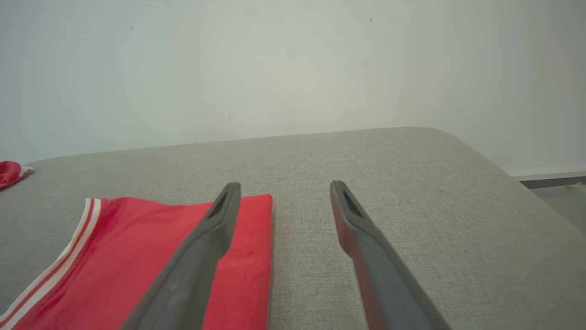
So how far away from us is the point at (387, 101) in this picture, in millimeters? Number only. 605
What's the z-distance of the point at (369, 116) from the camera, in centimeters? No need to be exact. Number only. 63
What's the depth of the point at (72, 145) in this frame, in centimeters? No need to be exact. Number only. 69
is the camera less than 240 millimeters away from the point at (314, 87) no
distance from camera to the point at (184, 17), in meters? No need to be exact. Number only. 0.51
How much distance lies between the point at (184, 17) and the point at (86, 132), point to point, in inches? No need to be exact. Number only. 18
